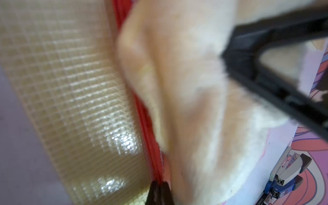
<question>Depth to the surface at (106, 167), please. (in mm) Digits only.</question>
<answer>73</answer>
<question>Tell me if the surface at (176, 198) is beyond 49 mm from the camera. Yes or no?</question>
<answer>Yes</answer>
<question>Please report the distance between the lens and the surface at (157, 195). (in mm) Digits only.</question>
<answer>77</answer>
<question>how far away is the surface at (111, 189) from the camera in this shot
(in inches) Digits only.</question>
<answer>3.1</answer>
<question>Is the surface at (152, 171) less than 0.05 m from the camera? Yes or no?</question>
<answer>No</answer>
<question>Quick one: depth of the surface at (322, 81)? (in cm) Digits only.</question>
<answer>6.8</answer>
